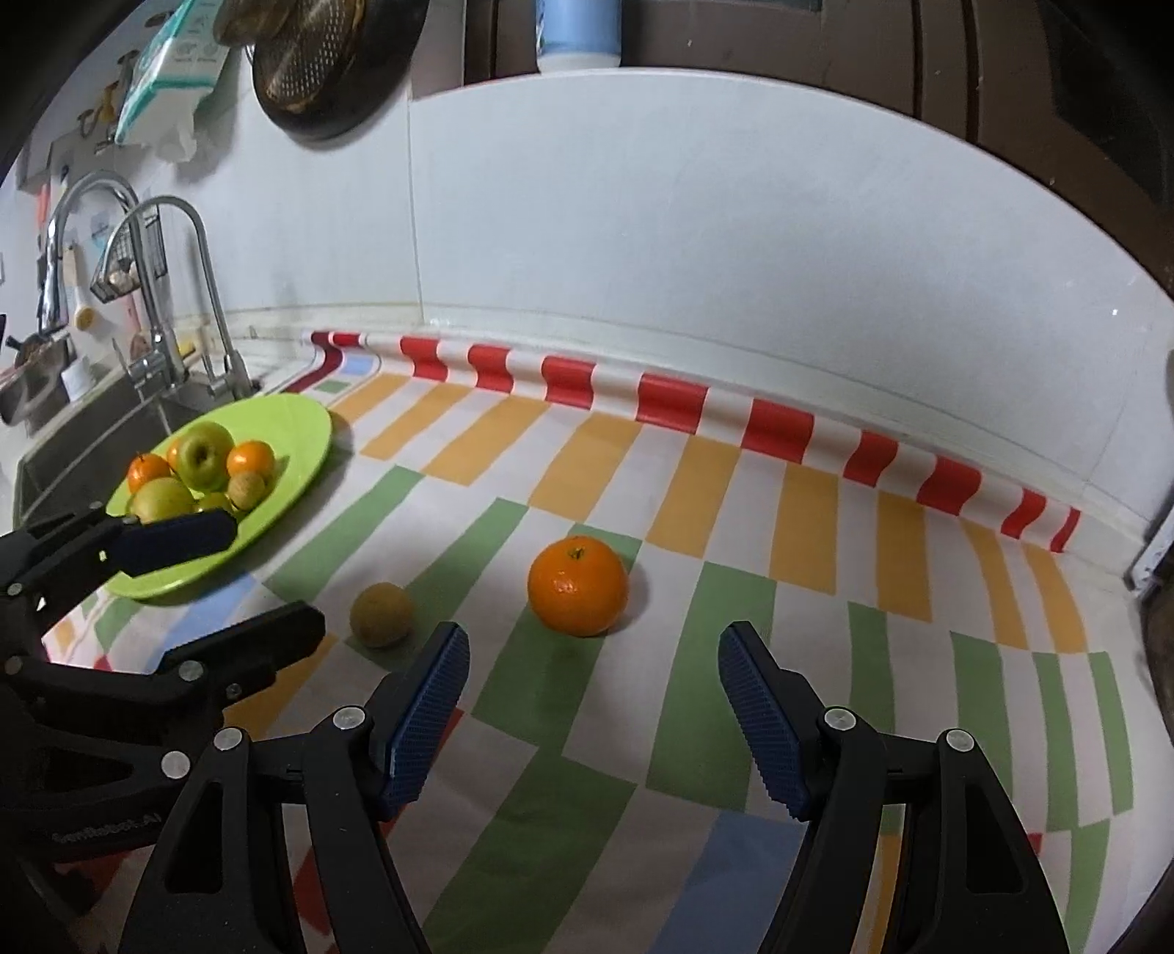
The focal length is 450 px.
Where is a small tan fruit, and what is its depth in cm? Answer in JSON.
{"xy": [381, 610], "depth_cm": 16.4}
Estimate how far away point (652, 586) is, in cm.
20.6
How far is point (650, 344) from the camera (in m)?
0.30
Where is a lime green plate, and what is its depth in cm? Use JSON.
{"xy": [295, 425], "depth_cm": 28.4}
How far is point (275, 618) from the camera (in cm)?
9.8
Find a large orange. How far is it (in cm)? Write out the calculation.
Location: (577, 584)
Edges: (527, 586), (628, 586)
Span in pixels = 628 − 527 = 101 px
Real span ≈ 4.1 cm
Distance from the camera = focal length × real span ÷ span in pixels = 450 × 4.1 ÷ 101 = 18.3 cm
